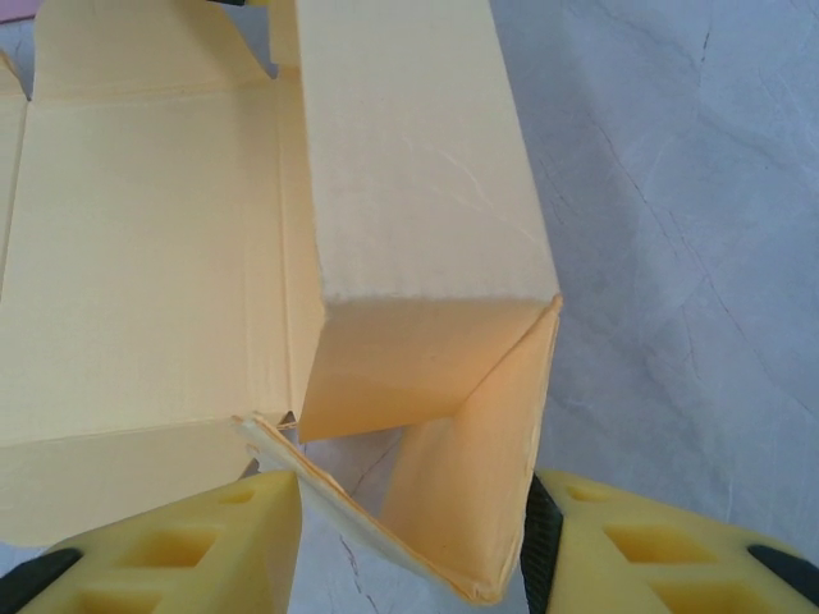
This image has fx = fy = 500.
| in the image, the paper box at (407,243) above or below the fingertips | above |
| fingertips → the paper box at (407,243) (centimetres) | 4.8 |
